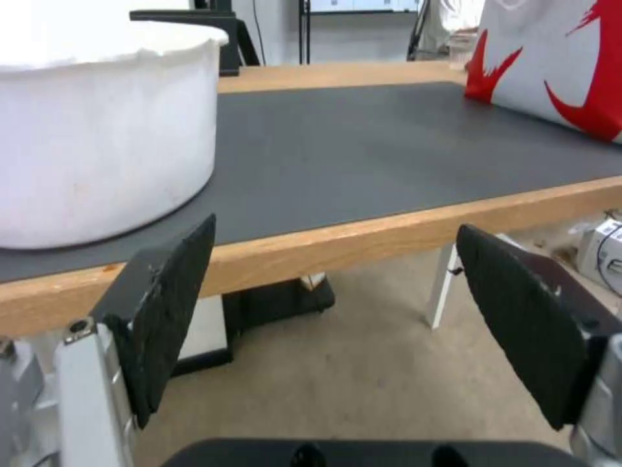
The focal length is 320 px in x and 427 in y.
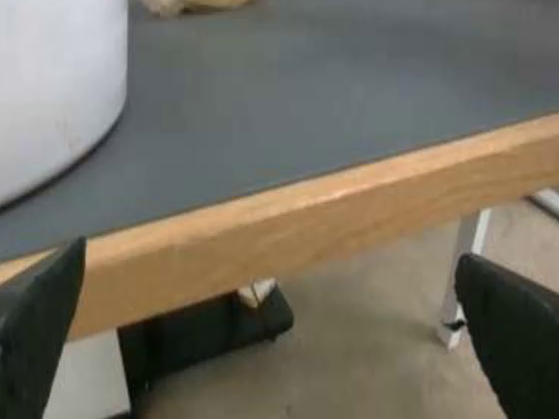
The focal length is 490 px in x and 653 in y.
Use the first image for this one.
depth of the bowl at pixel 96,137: 184 mm
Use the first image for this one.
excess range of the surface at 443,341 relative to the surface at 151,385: 1123 mm
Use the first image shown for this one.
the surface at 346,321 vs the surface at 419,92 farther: The surface at 346,321
